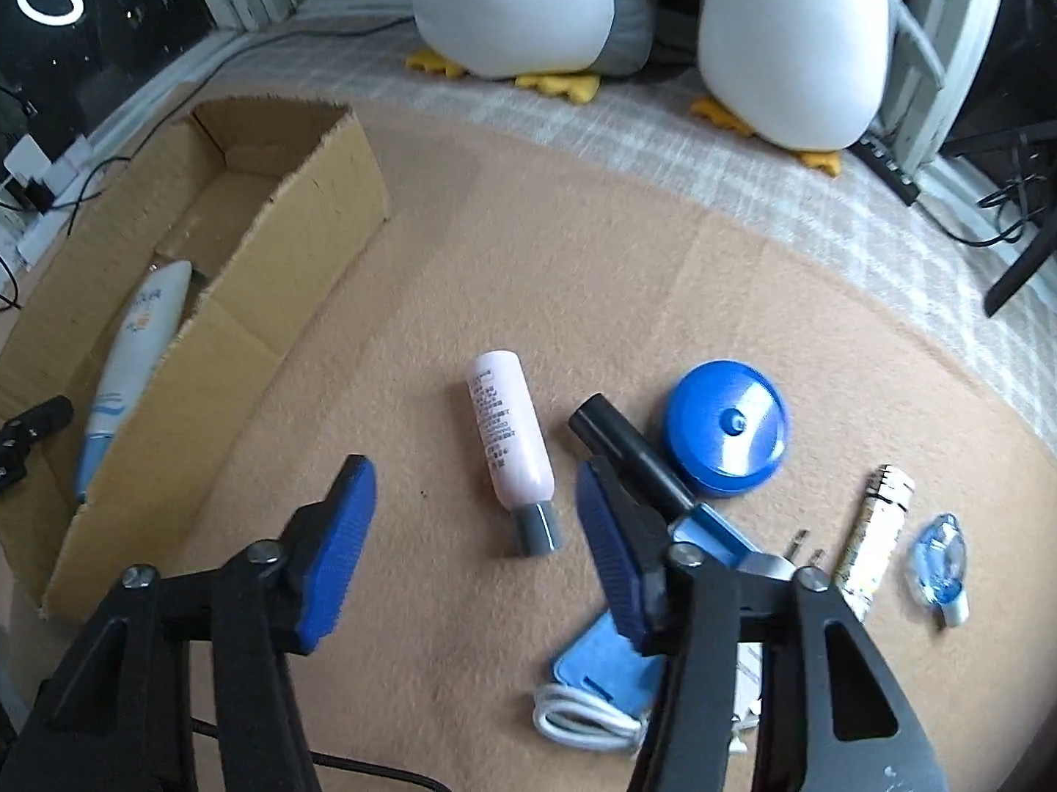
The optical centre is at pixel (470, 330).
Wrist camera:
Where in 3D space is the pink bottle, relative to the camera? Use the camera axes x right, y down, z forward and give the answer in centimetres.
(1.2, 2.8, 14.6)
